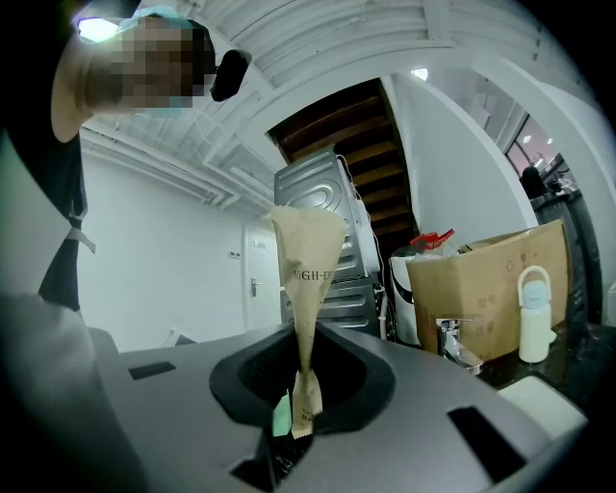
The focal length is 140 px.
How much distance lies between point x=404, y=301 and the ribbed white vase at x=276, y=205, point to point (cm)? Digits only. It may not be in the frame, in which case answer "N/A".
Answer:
N/A
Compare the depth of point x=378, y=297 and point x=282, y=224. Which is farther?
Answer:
point x=378, y=297
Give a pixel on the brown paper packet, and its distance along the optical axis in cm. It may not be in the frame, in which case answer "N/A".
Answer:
x=305, y=254, 6.5 centimeters
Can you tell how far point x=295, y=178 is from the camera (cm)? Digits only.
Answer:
88.2
